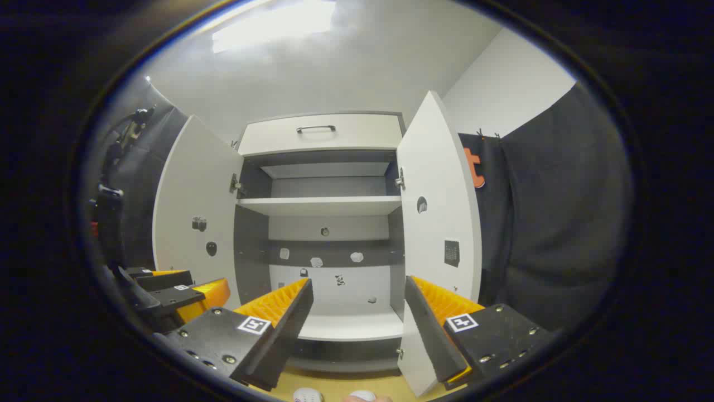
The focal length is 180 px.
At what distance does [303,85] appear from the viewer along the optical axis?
4.302ft

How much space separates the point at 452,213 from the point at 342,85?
1.82 meters

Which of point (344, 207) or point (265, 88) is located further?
point (265, 88)

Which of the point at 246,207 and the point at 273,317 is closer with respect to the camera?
the point at 273,317

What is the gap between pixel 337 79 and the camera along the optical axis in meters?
1.30

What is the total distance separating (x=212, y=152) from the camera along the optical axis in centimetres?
29.4

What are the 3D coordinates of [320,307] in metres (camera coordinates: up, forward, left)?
(-0.468, 0.600, 0.153)

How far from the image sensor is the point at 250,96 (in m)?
1.27

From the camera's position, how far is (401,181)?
1.418 ft

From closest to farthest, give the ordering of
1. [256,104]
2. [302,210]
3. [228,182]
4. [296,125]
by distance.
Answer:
[228,182] → [296,125] → [302,210] → [256,104]

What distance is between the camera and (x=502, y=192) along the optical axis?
29.03 inches

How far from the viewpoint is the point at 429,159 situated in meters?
0.28

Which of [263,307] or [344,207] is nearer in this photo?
[263,307]

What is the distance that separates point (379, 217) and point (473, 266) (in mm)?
549

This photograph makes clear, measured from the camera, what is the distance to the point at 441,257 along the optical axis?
0.24m

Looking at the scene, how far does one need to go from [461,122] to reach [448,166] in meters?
1.57

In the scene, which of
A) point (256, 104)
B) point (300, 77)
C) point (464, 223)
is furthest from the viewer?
point (256, 104)

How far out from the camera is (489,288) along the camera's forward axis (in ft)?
2.02

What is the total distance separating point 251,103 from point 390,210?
195.3 centimetres

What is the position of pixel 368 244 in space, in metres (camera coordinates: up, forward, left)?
(-0.171, 0.677, -0.041)

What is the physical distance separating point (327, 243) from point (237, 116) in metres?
2.06

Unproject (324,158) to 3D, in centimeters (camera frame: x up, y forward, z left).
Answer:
(15.4, 49.7, 9.7)

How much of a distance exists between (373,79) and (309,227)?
5.423 ft
